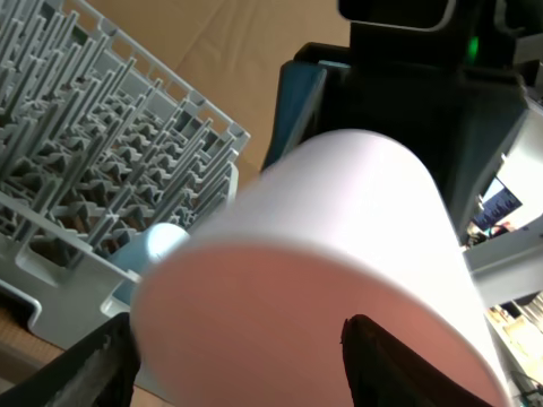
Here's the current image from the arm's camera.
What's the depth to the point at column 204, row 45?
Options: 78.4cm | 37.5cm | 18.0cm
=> 78.4cm
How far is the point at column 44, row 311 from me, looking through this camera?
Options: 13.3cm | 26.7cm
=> 26.7cm
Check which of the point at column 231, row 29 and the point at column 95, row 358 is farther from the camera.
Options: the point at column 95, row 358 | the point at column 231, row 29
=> the point at column 231, row 29
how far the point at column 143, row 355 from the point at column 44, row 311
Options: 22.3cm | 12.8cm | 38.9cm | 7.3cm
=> 22.3cm
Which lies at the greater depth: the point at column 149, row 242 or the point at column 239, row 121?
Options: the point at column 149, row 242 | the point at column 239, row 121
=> the point at column 239, row 121
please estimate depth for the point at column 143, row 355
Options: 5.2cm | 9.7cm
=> 9.7cm
